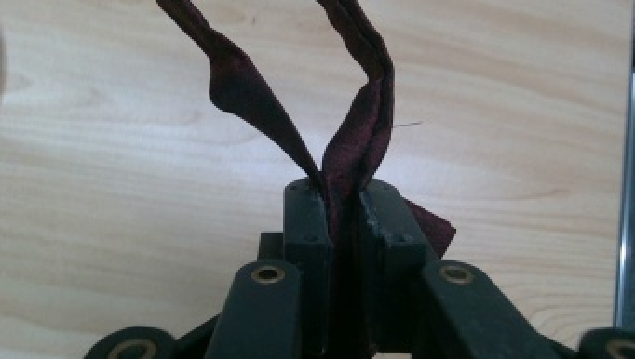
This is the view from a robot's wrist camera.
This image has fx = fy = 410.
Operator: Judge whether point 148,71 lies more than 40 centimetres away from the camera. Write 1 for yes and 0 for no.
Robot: 0
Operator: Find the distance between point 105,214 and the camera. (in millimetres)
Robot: 191 millimetres
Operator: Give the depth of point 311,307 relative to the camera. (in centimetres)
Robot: 7.8 centimetres
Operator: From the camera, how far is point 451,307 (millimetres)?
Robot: 63 millimetres
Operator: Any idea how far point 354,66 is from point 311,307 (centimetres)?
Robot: 16.9 centimetres
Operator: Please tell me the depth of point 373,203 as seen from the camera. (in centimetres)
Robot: 9.3 centimetres
